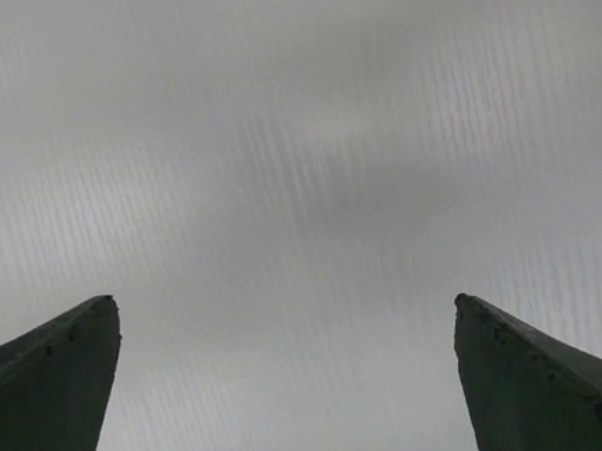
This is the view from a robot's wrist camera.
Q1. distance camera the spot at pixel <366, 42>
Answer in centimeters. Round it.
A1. about 23cm

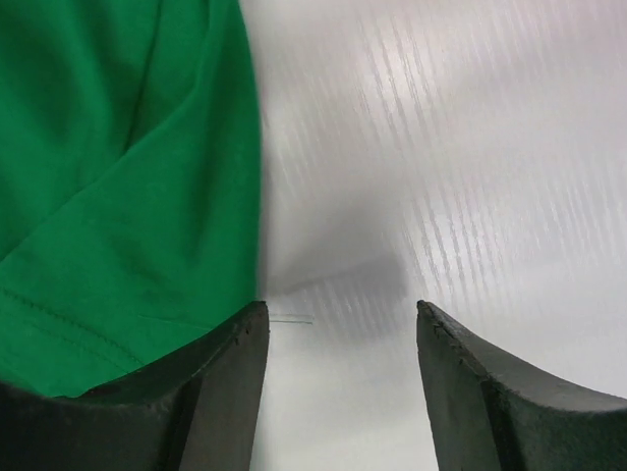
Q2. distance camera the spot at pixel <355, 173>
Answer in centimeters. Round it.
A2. about 15cm

